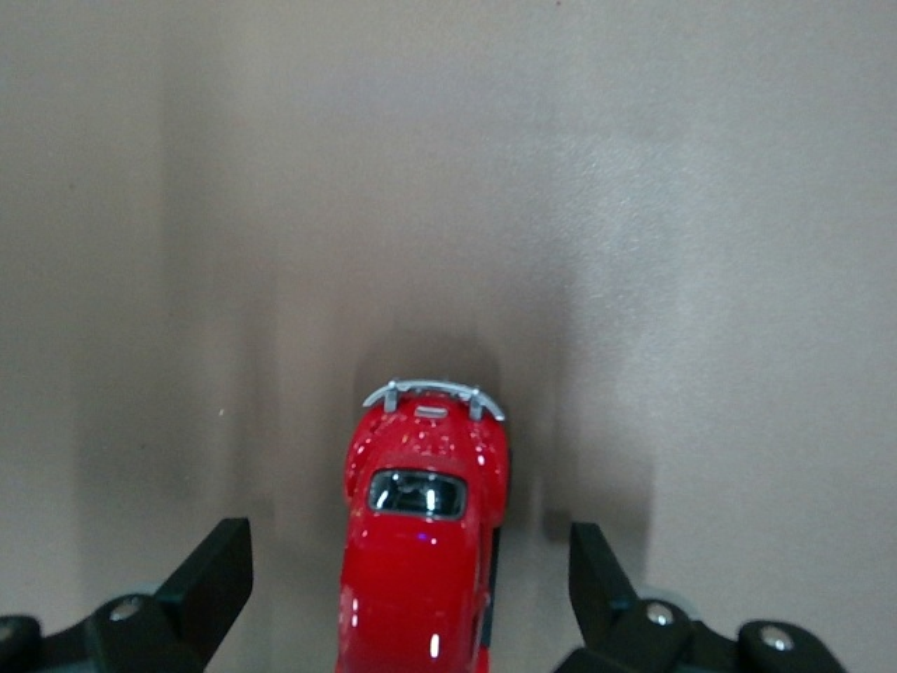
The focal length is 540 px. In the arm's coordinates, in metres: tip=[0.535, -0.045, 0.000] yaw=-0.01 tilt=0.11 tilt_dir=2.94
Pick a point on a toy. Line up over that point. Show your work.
Toy: at (425, 487)
Where the gripper would land: (416, 536)
Gap right in the picture ≈ 0.008 m
Gap up in the picture ≈ 0.028 m
Picture right, in the arm's axes = (cos(yaw), sin(yaw)) = (cos(-0.01), sin(-0.01)) = (1.000, -0.010)
Picture up, in the arm's axes = (-sin(yaw), cos(yaw)) = (0.010, 1.000)
Move = gap right · picture right + gap up · picture up = 0.008 · (1.000, -0.010) + 0.028 · (0.010, 1.000) = (0.008, 0.028) m
New position = tip + move = (0.535, -0.045) + (0.008, 0.028) = (0.543, -0.017) m
Length of the move = √(0.008² + 0.028²) = 0.029 m
Lined up already (within 0.02 m)? 0.029 ≥ 0.02, so no
